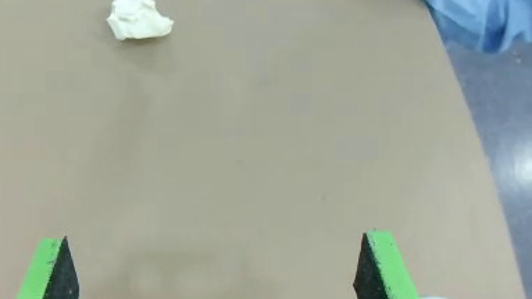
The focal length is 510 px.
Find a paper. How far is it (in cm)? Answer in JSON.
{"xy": [135, 20], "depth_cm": 49.9}
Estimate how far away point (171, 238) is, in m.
0.447
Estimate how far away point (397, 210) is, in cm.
48.6
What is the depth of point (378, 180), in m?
0.494
